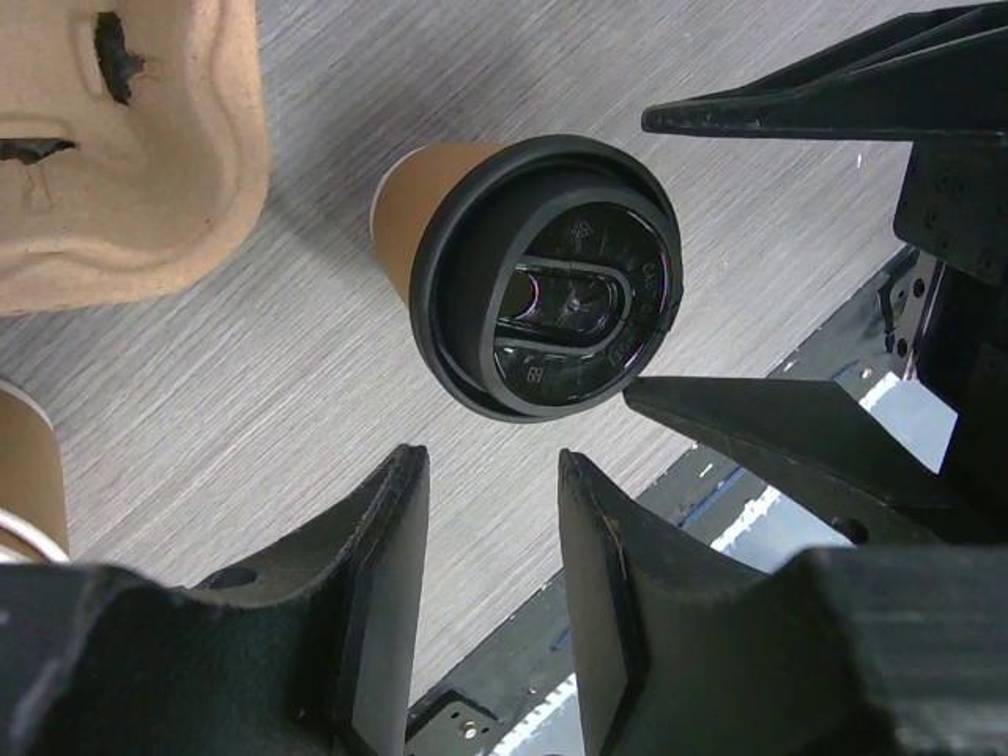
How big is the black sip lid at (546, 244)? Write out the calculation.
Actual span ≈ 8.1 cm
Endpoints: (546, 137), (546, 419)
Apparent span = 419 − 137 = 282 px
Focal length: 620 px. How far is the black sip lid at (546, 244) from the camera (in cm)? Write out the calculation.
Distance = focal length × actual span ÷ apparent span = 620 × 8.1 ÷ 282 = 17.8 cm
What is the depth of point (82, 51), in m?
0.159
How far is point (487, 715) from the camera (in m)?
0.439
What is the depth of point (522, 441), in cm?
34.2
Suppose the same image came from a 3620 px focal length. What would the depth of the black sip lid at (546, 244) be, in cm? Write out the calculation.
Distance = focal length × actual span ÷ apparent span = 3620 × 8.1 ÷ 282 = 104.0 cm
